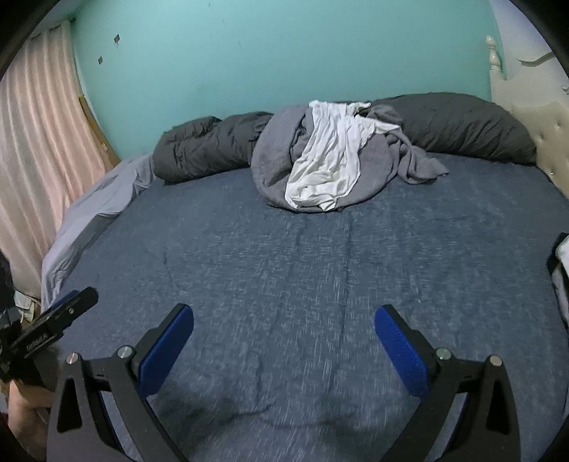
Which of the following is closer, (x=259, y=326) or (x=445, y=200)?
(x=259, y=326)

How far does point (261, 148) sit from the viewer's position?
2.036 feet

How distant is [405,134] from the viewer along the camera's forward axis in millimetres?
590

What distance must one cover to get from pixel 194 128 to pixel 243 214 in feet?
2.230

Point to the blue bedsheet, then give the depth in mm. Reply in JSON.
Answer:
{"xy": [285, 270], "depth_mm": 426}

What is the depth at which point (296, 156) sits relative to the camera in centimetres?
55.6

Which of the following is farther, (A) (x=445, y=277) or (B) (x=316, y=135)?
(B) (x=316, y=135)

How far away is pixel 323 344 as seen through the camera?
0.305 meters

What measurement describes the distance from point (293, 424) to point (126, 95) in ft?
6.370

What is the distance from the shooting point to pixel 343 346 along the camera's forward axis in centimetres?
29.5

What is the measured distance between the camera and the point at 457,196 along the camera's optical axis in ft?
1.466

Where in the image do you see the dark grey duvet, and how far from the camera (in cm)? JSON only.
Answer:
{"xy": [206, 146], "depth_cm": 80.7}

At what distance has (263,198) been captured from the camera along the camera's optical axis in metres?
0.617

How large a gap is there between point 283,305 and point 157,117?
1.507m

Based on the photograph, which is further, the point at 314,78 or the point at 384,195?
the point at 314,78

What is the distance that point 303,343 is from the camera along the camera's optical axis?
315mm

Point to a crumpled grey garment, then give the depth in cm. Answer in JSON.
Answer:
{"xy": [274, 160], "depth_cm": 58.1}

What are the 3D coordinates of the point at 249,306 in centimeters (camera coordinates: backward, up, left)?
(-38.5, -11.6, 6.4)

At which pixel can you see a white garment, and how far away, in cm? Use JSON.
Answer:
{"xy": [327, 156], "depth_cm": 56.0}

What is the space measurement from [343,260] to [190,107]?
127.9cm

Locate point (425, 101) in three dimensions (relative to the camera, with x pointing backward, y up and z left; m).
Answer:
(-0.578, 0.551, -0.545)
